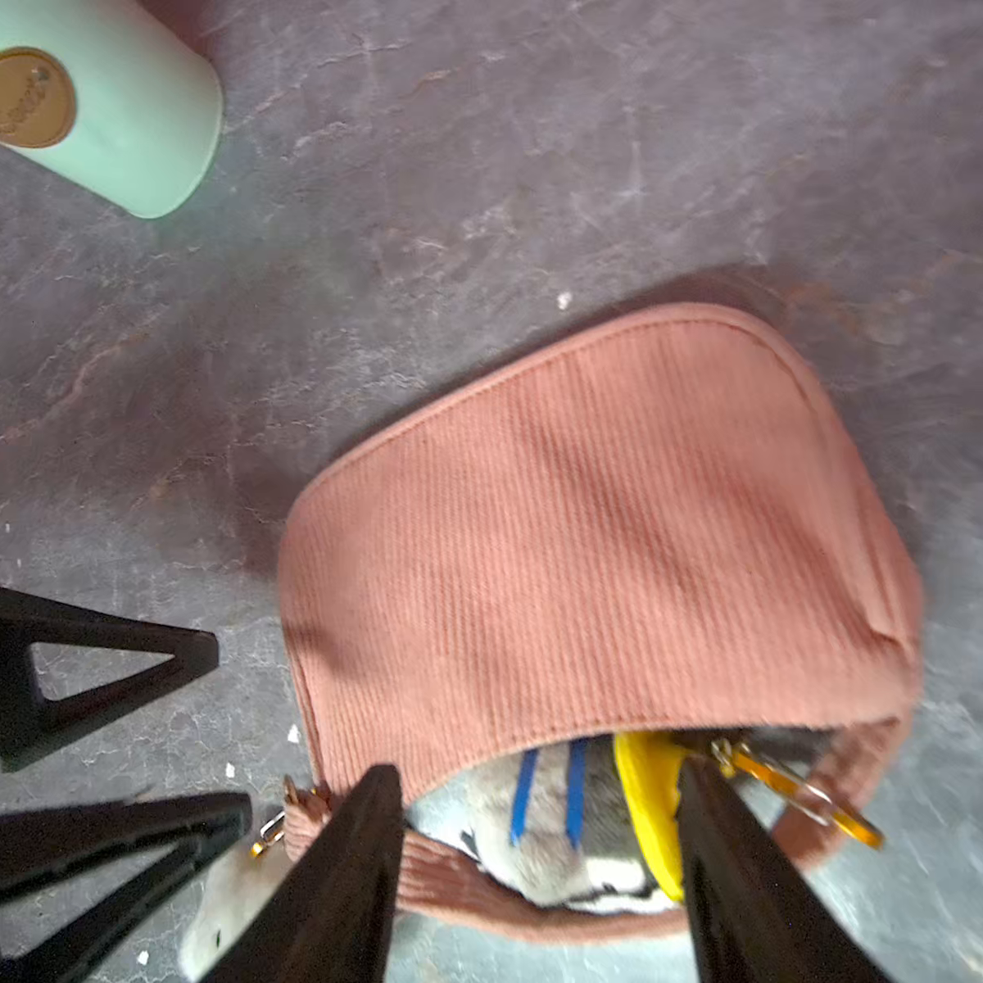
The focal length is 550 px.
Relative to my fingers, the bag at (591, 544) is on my right.
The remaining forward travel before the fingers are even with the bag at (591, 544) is 11 cm.
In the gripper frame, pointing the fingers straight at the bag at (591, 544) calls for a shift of 2 cm right and 2 cm down.
